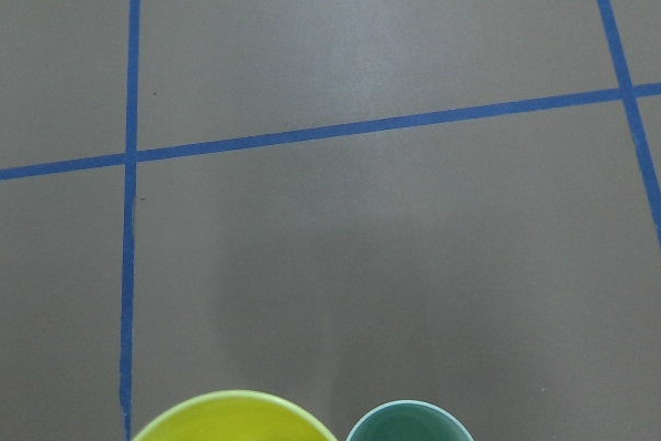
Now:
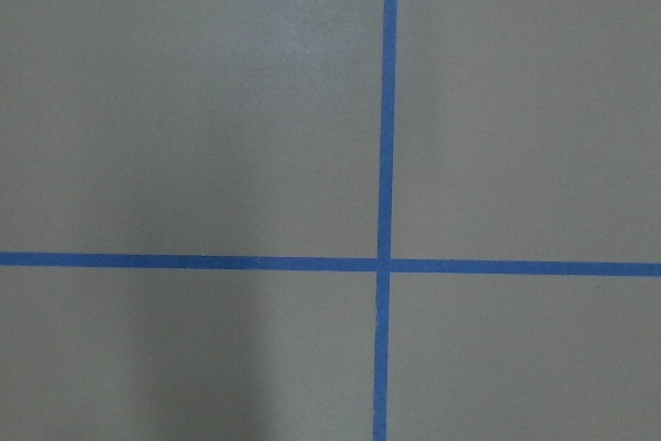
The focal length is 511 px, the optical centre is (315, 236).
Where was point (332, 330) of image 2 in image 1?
[593, 157]
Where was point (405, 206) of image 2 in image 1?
[635, 42]
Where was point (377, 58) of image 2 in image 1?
out of view
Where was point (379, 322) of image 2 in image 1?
[637, 144]
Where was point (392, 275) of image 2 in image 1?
[639, 101]
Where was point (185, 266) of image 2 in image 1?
[440, 122]
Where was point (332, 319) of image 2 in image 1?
[590, 147]
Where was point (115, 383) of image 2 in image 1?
[392, 232]
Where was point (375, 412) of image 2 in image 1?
[657, 227]
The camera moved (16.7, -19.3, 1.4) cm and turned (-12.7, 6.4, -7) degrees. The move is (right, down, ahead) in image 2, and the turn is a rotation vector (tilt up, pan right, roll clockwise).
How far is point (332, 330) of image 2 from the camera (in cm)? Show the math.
Same point in image 1: (593, 157)
Lens distortion: small
Without the rotation = (593, 157) rotated by (12.7, -6.4, 7) degrees = (549, 75)
Shift in y = 75 − 330 = -255 px
Pixels from centre = 75 − 236 = -161 px
Depth = (focal length × move down − pixels from centre × move ahead) ÷ shift = (511 × (-19.3) − (-161) × 1.4) ÷ (-255) = (-9862.3 − (-225.4)) ÷ (-255) = -9636.9 ÷ (-255) = 37.8 cm
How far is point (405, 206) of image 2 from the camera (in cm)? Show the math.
Same point in image 1: (635, 42)
Lens distortion: small
Without the rotation = (635, 42) rotated by (12.7, -6.4, 7) degrees = (617, -42)
Shift in y = -42 − 206 = -248 px
Pixels from centre = -42 − 236 = -278 px
Depth = (focal length × move down − pixels from centre × move ahead) ÷ shift = (511 × (-19.3) − (-278) × 1.4) ÷ (-248) = (-9862.3 − (-389.2)) ÷ (-248) = -9473.1 ÷ (-248) = 38.2 cm
